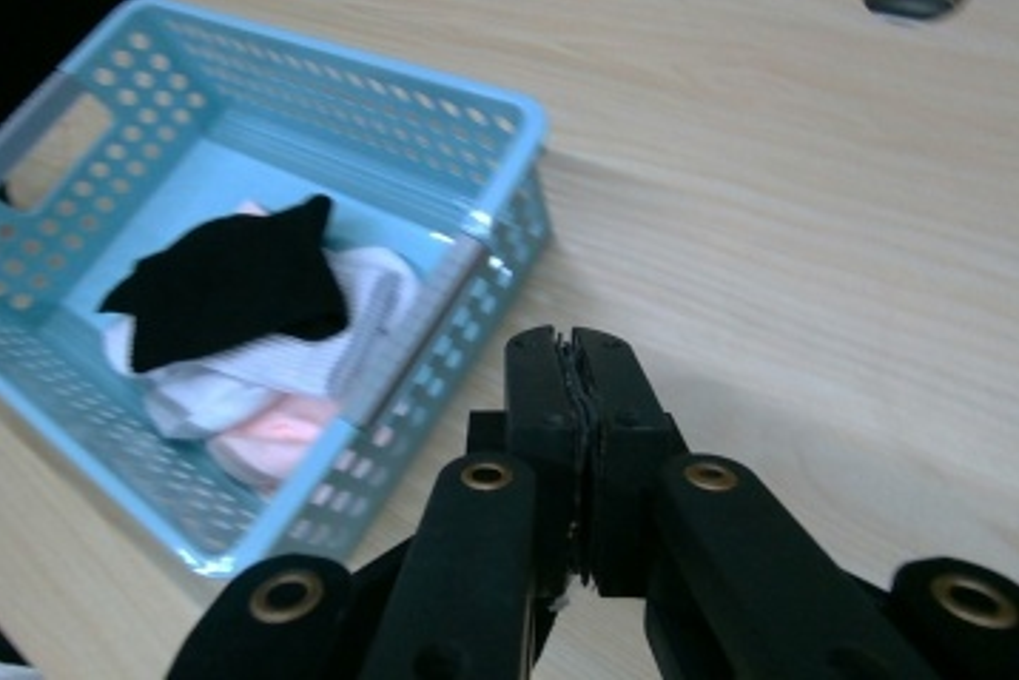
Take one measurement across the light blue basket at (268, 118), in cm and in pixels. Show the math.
Actual size ~ 20.8 cm
Edge pixels: (68, 458), (408, 67)
Apparent size = sqrt((408 - 68)**2 + (458 - 67)**2) = 518 px
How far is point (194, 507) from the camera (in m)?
0.236
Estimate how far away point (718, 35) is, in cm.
34.5
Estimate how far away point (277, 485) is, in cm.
28.3
